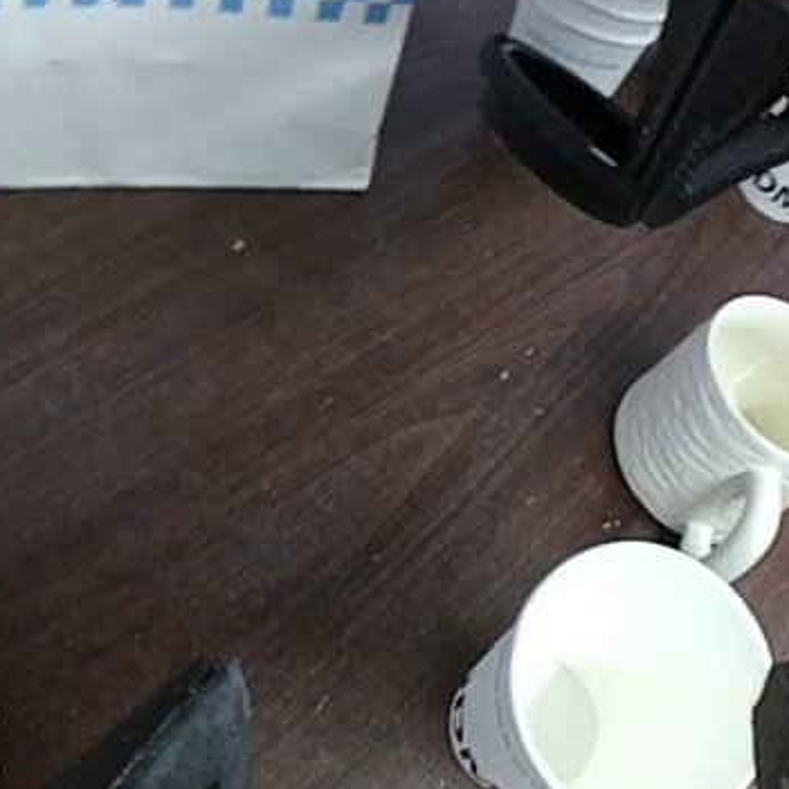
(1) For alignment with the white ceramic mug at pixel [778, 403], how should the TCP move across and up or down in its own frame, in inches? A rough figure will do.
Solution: 6 to the right, then 4 down
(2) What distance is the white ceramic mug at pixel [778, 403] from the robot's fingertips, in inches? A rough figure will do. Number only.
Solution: 12
